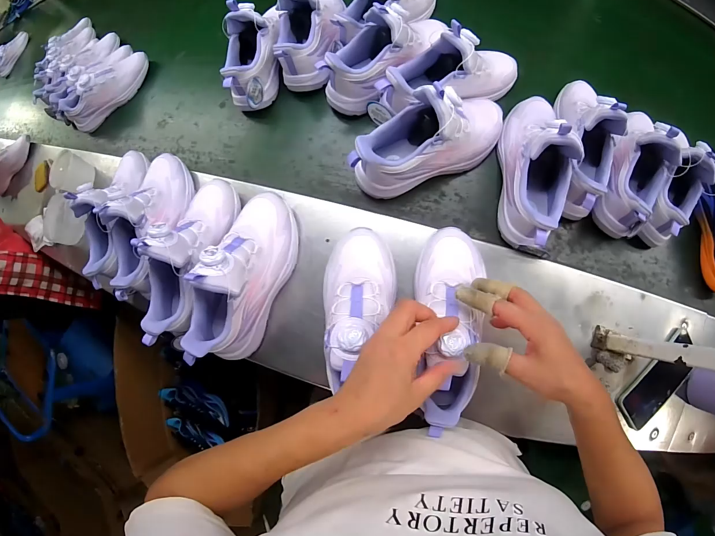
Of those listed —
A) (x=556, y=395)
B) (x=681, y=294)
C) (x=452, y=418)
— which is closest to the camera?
(x=556, y=395)

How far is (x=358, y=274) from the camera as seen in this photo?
15.40 inches

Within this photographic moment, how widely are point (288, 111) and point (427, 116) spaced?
240 mm

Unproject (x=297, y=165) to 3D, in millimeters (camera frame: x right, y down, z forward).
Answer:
(-89, -148, 503)

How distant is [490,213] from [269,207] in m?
0.294

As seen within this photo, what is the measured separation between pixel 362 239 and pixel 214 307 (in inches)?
8.40

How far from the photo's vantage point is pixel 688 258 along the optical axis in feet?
1.325

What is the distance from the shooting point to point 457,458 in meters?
0.278

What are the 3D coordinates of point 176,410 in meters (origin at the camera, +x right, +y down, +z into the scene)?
(-0.495, 0.388, 0.828)

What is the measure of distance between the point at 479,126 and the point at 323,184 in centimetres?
22.8

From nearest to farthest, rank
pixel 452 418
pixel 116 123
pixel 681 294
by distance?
pixel 452 418 < pixel 681 294 < pixel 116 123

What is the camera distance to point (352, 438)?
25.7 cm

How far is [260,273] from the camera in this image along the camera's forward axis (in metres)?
0.414

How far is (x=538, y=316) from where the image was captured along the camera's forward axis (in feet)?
0.975

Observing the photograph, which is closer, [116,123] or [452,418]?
[452,418]

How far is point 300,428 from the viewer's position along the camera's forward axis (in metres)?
0.260

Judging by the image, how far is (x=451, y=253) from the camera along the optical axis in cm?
39.0

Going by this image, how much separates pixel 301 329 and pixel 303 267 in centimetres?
8.0

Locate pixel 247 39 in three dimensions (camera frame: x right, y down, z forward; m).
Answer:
(-0.180, -0.364, 0.469)

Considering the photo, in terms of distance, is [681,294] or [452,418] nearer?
[452,418]

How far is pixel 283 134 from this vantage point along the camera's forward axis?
51.9cm

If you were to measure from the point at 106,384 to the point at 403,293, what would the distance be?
1169mm

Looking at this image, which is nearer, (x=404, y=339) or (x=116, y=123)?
(x=404, y=339)
